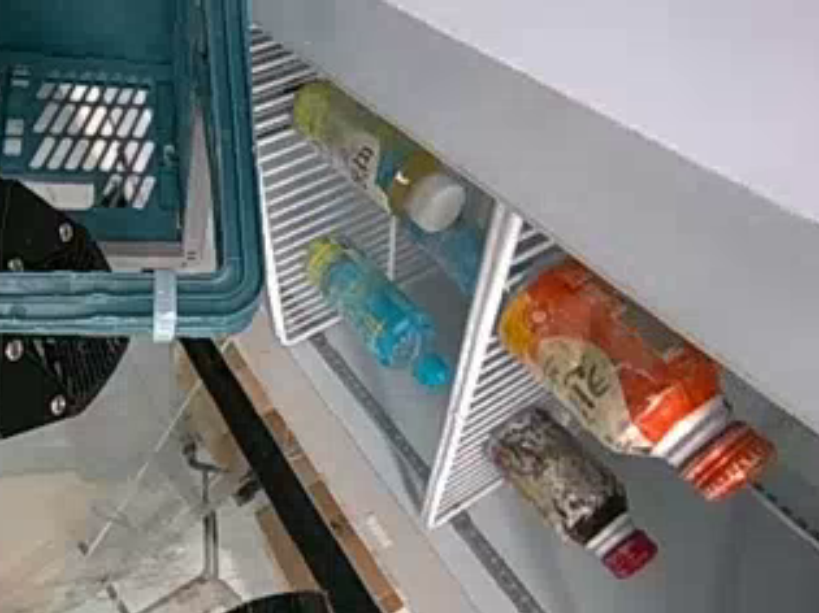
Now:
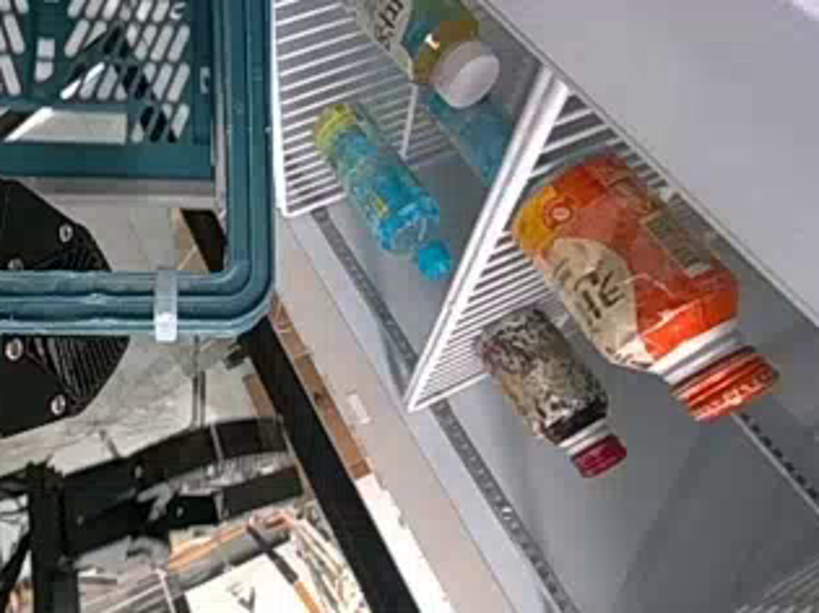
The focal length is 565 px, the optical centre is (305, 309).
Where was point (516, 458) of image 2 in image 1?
[546, 567]
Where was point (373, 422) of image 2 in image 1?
[394, 544]
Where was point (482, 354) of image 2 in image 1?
[493, 459]
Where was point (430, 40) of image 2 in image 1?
[400, 177]
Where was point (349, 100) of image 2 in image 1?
[334, 233]
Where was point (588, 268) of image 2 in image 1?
[574, 364]
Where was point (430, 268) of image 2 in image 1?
[430, 380]
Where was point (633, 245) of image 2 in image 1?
[609, 338]
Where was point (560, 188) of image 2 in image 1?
[534, 293]
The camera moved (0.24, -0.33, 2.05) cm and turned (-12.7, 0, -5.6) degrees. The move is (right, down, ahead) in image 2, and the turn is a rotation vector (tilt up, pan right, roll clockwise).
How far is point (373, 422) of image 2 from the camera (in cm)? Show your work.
Match in image 1: (394, 544)
Lens distortion: small
With the camera's turn undone = (394, 544) rotated by (12.7, 0, 5.6) degrees = (372, 415)
Shift in y = 415 - 422 = -7 px, too small to triangulate
Depth: about 59.7 cm
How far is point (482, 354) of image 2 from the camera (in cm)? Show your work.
Match in image 1: (493, 459)
Lens distortion: small
With the camera's turn undone = (493, 459) rotated by (12.7, 0, 5.6) degrees = (477, 347)
Shift in y = 347 - 354 = -7 px, too small to triangulate
Depth: about 47.4 cm
